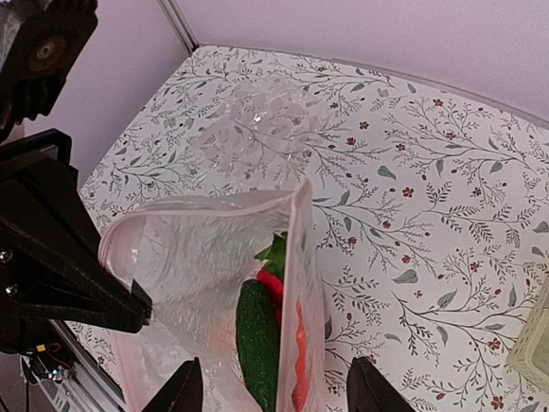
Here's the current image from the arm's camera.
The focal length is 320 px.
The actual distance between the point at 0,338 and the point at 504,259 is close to 76 centimeters.
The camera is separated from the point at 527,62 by 37 centimeters.
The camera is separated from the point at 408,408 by 6 centimeters.
